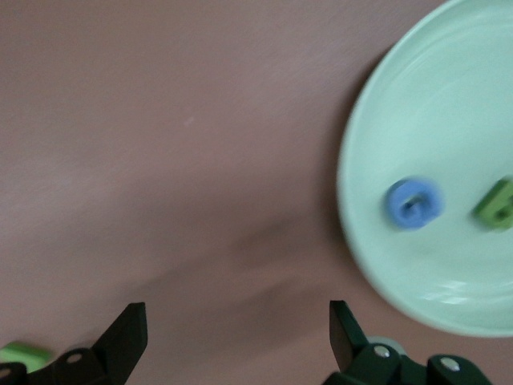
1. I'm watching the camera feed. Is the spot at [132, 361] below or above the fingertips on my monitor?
below
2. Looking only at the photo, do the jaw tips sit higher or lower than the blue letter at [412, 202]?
lower
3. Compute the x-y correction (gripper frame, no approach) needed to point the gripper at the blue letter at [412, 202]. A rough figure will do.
11 cm right, 5 cm up
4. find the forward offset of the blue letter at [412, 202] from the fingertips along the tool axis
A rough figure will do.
about 3 cm
